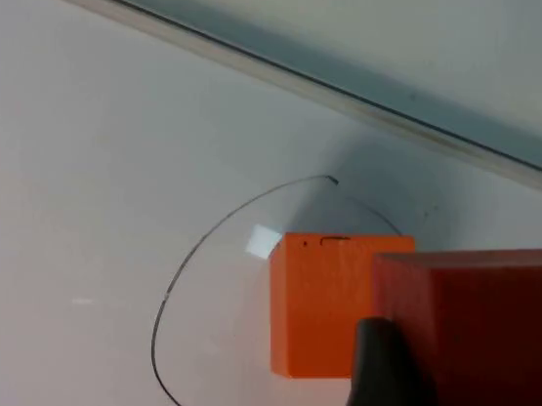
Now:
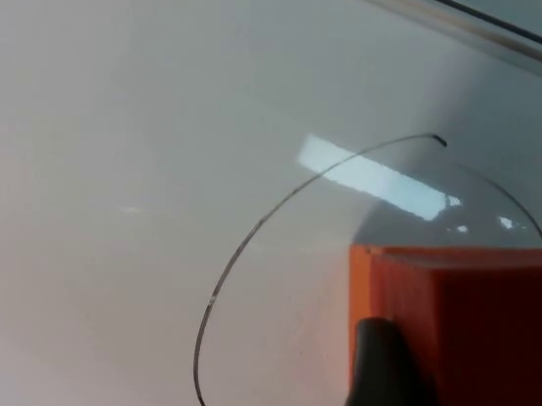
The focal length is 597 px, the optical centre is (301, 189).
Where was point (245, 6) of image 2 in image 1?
[194, 86]
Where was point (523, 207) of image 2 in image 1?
[394, 227]
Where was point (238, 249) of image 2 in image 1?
[186, 258]
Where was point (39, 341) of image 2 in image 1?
[28, 330]
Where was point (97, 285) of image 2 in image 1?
[76, 286]
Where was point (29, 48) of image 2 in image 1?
[34, 113]
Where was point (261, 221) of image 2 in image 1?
[203, 237]
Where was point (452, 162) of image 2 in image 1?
[343, 195]
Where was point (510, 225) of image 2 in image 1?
hidden
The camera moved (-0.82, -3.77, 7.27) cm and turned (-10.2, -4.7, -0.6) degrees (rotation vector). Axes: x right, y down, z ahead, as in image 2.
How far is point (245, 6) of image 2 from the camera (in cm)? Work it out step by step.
In image 1: (194, 86)
Lens distortion: small
With the camera's turn undone = (194, 86) rotated by (10.2, 4.7, 0.6) degrees = (242, -27)
Parallax in y = -27 - 6 = -33 px
Pixels from centre = -27 - 189 = -216 px
Depth = (focal length × move down - pixels from centre × move ahead) / parallax = (597 × (-3.77) - (-216) × 7.27) / (-33) = (-2250.69 - (-1570.32)) / (-33) = -680.37 / (-33) = 20.6 cm
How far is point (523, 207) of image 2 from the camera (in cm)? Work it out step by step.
In image 1: (394, 227)
Lens distortion: small
With the camera's turn undone = (394, 227) rotated by (10.2, 4.7, 0.6) degrees = (446, 121)
Parallax in y = 121 - 207 = -86 px
Pixels from centre = 121 - 189 = -68 px
Depth = (focal length × move down - pixels from centre × move ahead) / parallax = (597 × (-3.77) - (-68) × 7.27) / (-86) = (-2250.69 - (-494.36)) / (-86) = -1756.33 / (-86) = 20.4 cm
